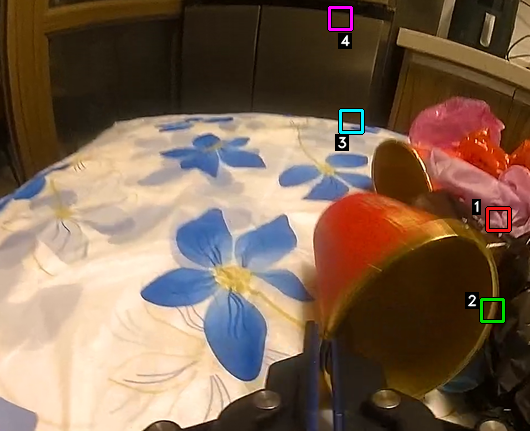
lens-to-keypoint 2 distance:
4in
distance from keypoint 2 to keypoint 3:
32in
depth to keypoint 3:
34in
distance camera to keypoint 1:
6in
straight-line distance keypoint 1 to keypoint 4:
31in
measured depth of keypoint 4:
29in
